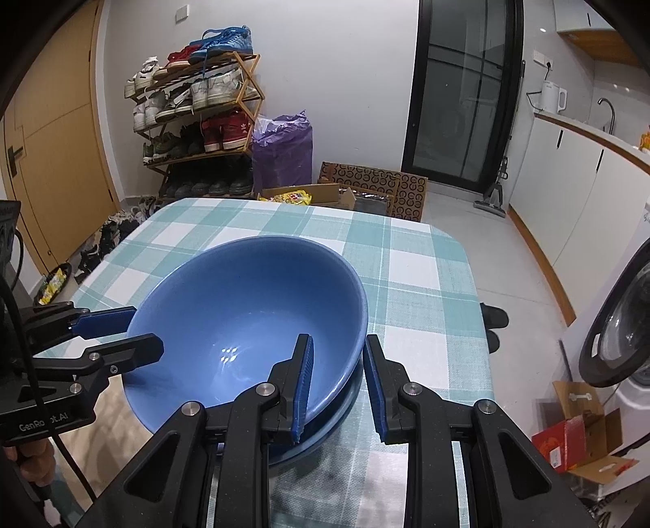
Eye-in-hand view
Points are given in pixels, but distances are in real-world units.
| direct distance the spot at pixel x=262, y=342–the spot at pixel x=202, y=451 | 15.3 cm. |
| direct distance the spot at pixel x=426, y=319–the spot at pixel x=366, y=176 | 91.2 cm. |
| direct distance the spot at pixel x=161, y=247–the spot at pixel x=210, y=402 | 35.7 cm. |
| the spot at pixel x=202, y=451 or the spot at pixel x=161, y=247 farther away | The spot at pixel x=161, y=247. |
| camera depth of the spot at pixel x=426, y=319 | 29.5 cm. |
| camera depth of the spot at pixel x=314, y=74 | 78.7 cm. |
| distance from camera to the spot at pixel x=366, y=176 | 104.6 cm. |
